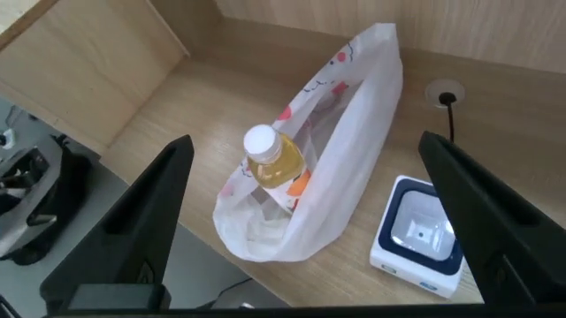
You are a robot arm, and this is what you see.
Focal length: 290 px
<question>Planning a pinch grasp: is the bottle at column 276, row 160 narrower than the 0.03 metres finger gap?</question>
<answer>no</answer>
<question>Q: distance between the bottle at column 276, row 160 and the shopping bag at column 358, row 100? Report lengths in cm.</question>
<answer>14.7 centimetres</answer>
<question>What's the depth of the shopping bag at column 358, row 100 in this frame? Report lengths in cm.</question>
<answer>37.2 centimetres</answer>
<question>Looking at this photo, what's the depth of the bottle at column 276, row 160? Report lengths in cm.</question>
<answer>30.4 centimetres</answer>
